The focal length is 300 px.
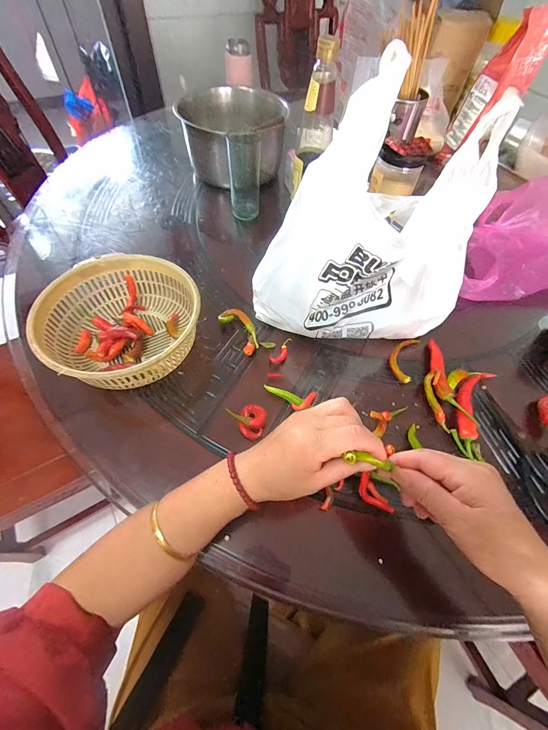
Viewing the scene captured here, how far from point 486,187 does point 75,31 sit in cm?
220.3

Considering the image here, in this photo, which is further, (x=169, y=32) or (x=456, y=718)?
(x=169, y=32)

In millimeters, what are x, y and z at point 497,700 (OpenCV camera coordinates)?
(564, 848, 768)

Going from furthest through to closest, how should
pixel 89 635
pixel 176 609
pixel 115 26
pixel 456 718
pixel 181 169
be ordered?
pixel 115 26, pixel 456 718, pixel 181 169, pixel 176 609, pixel 89 635

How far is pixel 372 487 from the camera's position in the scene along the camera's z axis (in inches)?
13.31

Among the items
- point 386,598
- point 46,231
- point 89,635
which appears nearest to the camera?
point 89,635

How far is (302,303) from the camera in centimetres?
38.8

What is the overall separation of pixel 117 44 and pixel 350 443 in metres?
1.974

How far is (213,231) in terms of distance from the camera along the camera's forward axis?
762 mm

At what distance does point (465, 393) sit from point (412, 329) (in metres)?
0.112

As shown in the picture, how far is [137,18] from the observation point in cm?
128.1

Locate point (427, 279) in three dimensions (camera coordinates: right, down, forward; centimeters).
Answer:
(20.9, -11.6, 41.4)

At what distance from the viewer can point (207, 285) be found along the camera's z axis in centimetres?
51.4

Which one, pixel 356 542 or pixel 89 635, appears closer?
pixel 89 635

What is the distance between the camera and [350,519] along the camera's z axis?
42.7 centimetres

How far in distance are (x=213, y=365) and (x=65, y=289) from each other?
0.218 meters

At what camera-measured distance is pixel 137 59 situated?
1.377 m

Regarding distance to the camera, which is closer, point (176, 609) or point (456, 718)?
point (176, 609)

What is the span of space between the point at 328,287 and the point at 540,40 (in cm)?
79.5

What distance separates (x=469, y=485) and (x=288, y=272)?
11.26 inches

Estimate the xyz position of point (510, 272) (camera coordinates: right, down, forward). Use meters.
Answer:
(0.407, -0.160, 0.524)

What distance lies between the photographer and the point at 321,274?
0.362 m

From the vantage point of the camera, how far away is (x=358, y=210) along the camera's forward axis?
311 millimetres
